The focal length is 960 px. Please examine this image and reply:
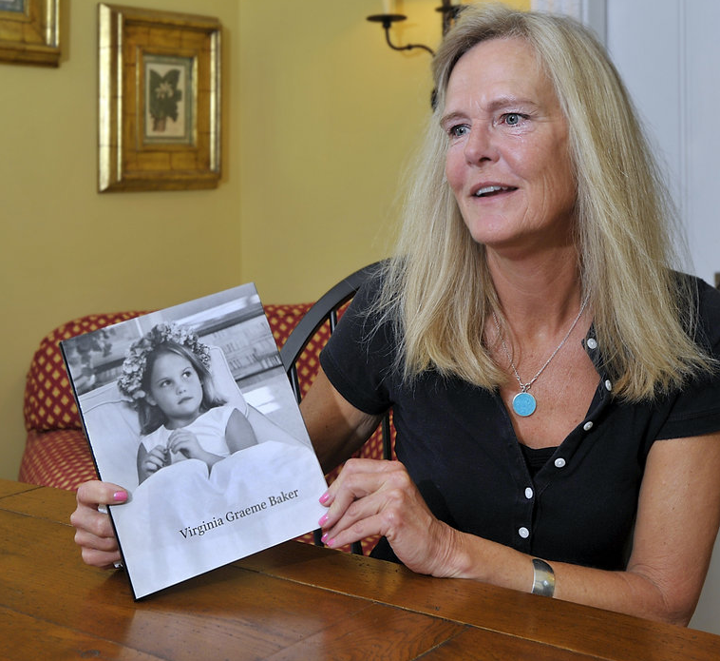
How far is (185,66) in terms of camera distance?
131 inches

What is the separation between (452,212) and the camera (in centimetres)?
146

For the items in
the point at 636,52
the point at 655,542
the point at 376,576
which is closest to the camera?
the point at 376,576

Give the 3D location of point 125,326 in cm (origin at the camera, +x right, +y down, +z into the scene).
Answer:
(-25, 0, 103)

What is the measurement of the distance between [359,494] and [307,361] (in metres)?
1.75

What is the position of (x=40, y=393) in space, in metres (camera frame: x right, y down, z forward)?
(-0.94, 0.18, 2.83)

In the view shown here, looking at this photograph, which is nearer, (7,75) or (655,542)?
(655,542)

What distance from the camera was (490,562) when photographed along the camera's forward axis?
1.10 meters

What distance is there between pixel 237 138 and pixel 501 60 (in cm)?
230

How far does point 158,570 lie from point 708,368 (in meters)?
0.80

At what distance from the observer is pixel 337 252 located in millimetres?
3226

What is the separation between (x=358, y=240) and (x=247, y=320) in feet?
6.93

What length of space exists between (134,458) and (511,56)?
2.50 feet

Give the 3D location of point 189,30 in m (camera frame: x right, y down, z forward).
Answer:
(-0.59, -1.03, 3.30)

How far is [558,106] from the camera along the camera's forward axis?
1333mm

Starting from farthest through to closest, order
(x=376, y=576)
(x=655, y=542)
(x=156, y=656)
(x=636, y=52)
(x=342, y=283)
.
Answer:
(x=636, y=52) > (x=342, y=283) > (x=655, y=542) > (x=376, y=576) > (x=156, y=656)

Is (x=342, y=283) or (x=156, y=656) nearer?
(x=156, y=656)

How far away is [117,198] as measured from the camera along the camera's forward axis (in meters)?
3.17

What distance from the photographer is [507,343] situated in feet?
4.72

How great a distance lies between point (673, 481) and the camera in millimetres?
1271

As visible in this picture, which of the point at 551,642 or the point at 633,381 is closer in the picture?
the point at 551,642

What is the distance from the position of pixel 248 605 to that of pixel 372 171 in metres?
2.30

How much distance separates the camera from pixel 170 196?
3322 mm
